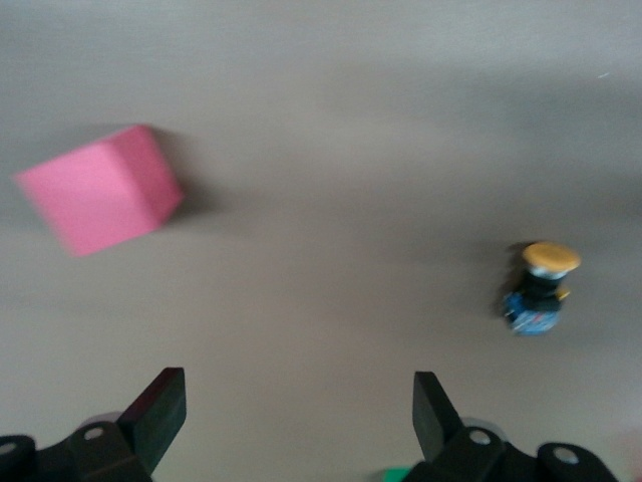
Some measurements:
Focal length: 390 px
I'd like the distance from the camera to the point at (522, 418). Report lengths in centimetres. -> 43.6 cm.
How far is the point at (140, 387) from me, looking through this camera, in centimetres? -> 38.3 cm.
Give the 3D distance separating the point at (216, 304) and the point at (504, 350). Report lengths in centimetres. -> 28.5 cm.
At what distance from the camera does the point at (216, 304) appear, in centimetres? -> 34.4 cm.
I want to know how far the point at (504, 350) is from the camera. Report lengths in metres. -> 0.389 m.
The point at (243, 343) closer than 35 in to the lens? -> Yes.
